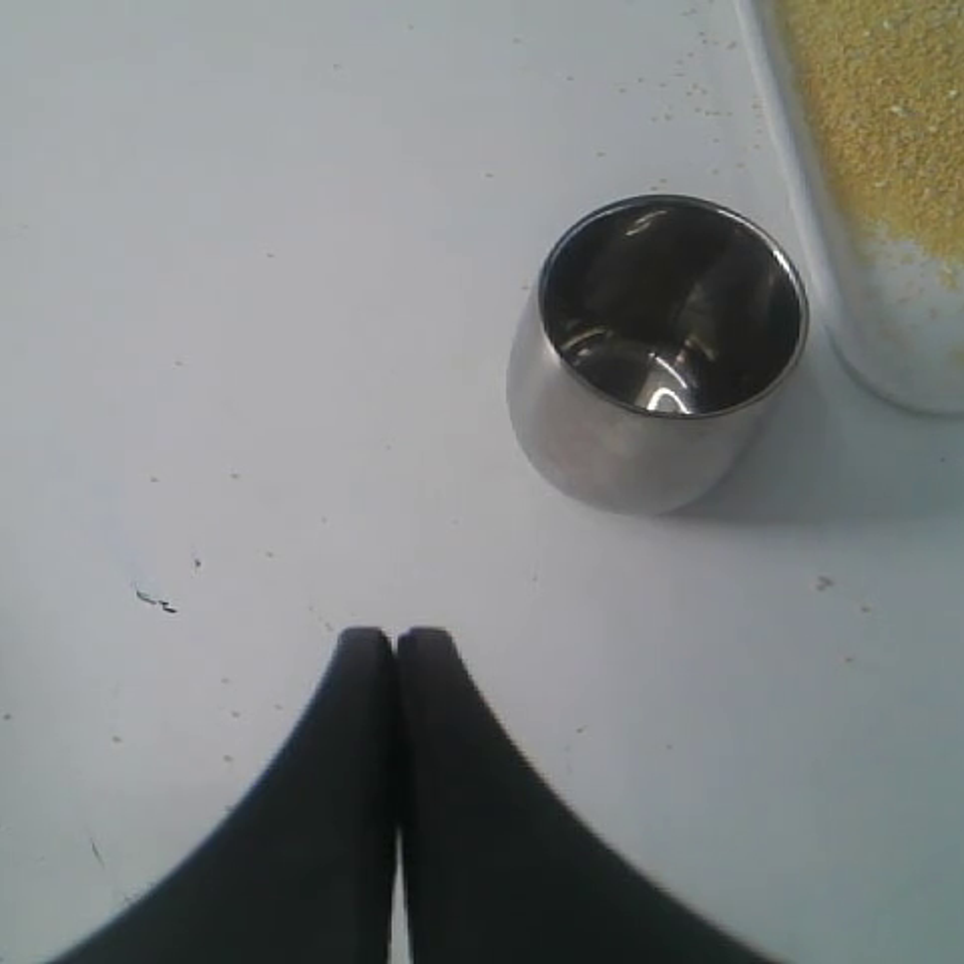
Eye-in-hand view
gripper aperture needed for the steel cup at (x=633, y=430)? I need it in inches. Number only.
2.5
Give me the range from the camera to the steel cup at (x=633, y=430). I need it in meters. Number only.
0.249
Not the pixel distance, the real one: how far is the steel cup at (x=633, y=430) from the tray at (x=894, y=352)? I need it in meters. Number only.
0.135
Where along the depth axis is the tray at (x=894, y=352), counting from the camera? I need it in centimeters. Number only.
32.9
